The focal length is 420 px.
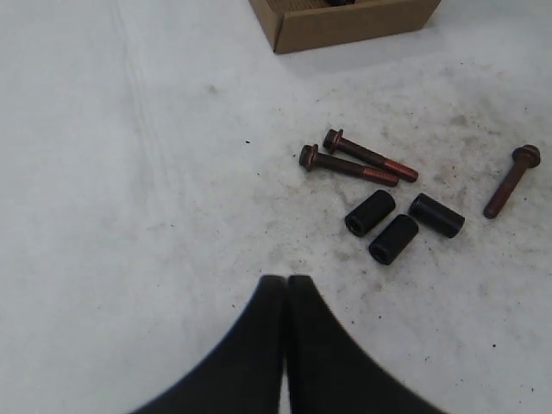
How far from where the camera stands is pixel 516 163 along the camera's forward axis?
33.3 cm

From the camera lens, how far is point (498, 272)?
0.967 ft

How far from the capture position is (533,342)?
274 mm

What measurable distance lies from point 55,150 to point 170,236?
9.9 cm

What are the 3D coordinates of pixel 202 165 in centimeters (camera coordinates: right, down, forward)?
(-5.2, -1.6, 29.9)

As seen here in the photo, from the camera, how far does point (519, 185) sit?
334 millimetres

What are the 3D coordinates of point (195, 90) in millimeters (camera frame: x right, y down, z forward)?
(-63, -76, 330)

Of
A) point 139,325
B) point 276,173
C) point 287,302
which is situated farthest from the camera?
point 276,173

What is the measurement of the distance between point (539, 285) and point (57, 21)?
1.343 feet

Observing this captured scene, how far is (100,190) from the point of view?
10.94 inches

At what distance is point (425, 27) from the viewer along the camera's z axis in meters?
0.409

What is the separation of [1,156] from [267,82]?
0.640ft

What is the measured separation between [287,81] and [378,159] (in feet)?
0.327

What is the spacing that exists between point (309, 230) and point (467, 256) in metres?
0.111

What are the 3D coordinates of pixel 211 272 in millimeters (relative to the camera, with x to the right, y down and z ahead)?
(-40, 52, 263)

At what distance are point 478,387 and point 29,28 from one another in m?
0.402

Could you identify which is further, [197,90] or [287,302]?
[197,90]

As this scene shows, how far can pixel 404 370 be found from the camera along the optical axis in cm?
25.3

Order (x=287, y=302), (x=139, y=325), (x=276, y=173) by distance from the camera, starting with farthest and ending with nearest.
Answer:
1. (x=276, y=173)
2. (x=139, y=325)
3. (x=287, y=302)

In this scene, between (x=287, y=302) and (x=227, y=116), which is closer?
(x=287, y=302)

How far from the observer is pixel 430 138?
0.344 m

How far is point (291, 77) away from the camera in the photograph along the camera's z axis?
353 mm
